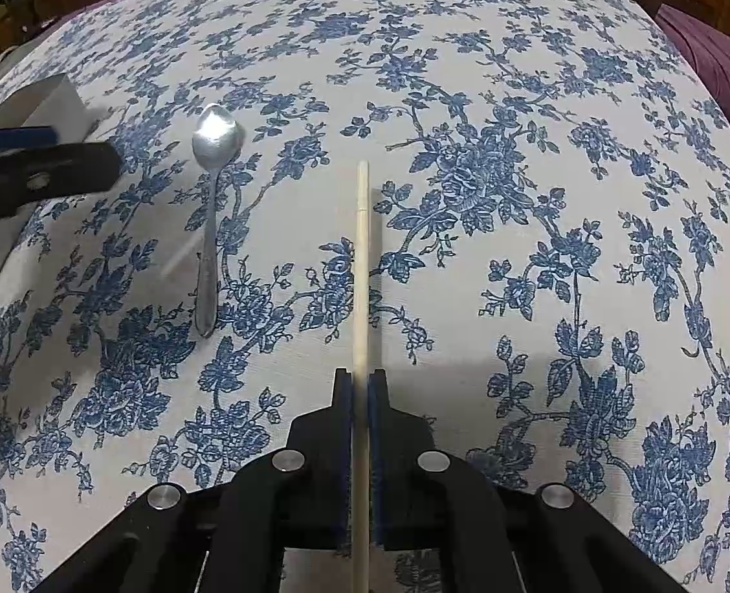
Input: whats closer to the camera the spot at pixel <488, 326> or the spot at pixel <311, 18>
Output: spot at pixel <488, 326>
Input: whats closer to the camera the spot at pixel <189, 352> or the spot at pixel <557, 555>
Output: spot at pixel <557, 555>
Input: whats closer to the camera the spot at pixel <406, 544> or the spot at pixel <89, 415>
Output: spot at pixel <406, 544>
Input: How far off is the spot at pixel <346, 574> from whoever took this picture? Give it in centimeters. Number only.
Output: 11.1
